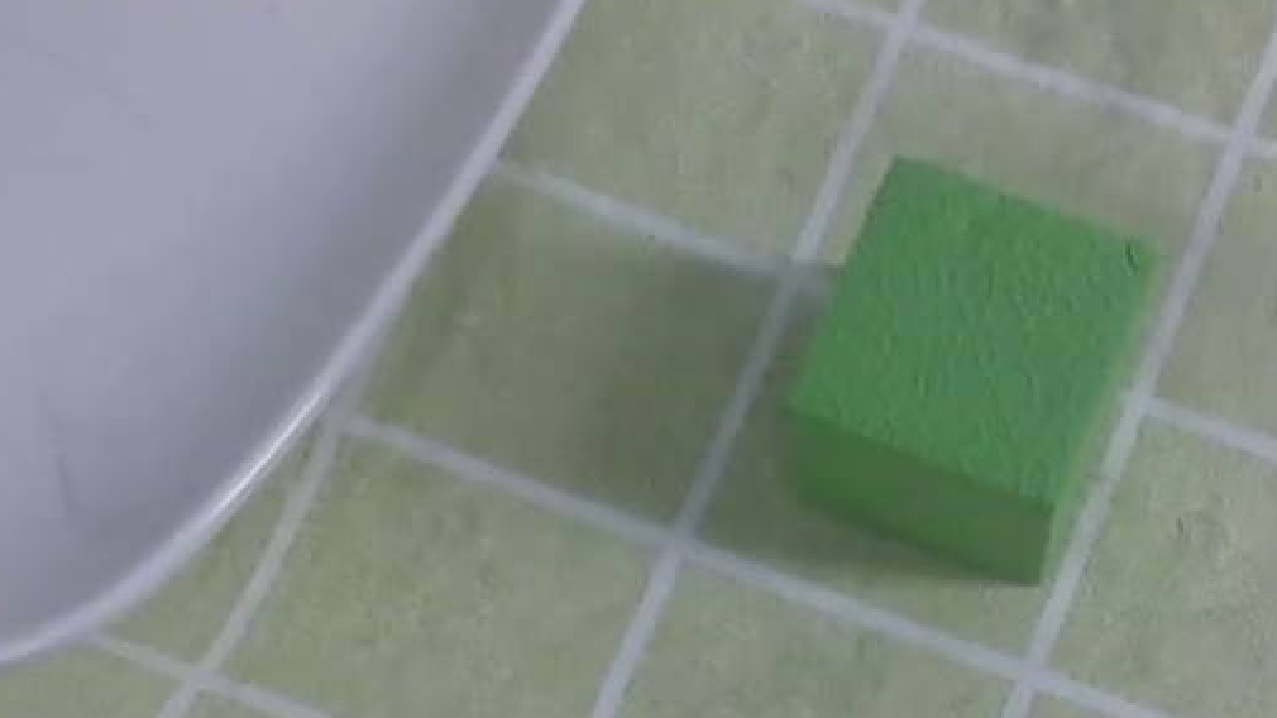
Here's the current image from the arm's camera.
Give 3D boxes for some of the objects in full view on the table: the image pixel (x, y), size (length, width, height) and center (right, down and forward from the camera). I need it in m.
green cube: [954, 393], [0.037, 0.034, 0.035], [0.040, 0.005, 0.279] m

